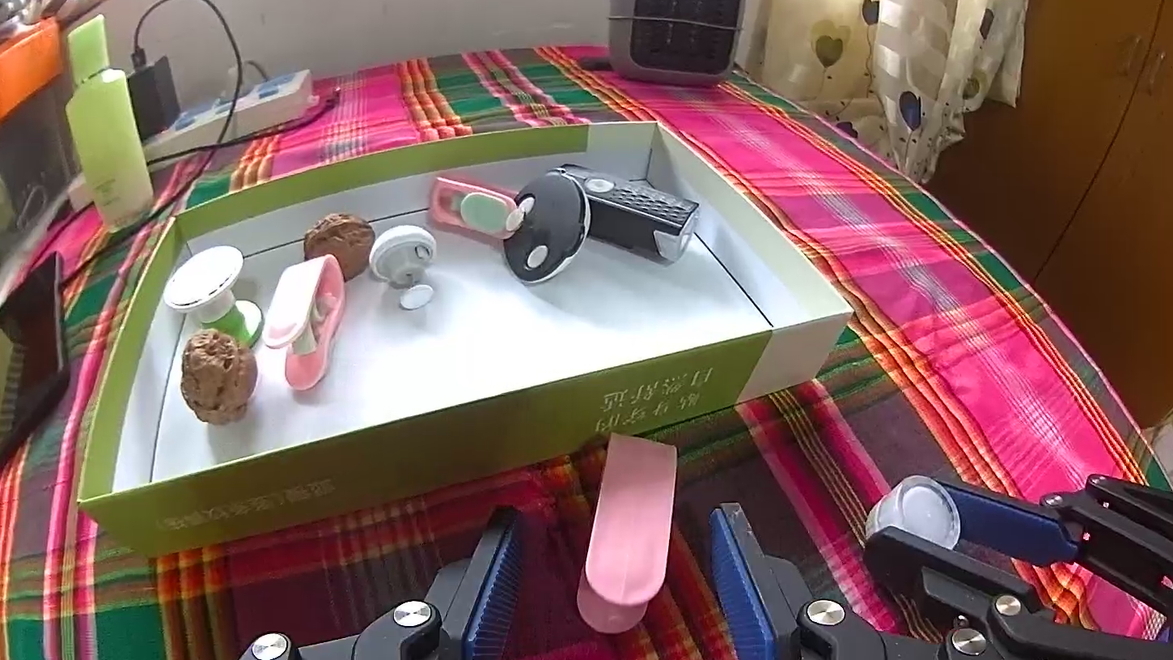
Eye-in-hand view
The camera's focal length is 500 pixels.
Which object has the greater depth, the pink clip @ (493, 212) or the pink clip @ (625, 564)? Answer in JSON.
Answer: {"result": "pink clip @ (493, 212)"}
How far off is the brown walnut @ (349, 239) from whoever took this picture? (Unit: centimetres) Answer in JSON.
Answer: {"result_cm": 16.4}
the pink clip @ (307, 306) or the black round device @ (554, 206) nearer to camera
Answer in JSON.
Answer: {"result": "pink clip"}
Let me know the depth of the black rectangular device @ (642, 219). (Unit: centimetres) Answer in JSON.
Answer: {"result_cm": 18.8}
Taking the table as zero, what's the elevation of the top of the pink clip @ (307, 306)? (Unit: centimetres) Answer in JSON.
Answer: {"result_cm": 2.6}
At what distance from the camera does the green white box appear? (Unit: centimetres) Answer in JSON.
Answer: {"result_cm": 15.8}
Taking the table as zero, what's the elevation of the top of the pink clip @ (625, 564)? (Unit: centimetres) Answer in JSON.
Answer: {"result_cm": 2.3}
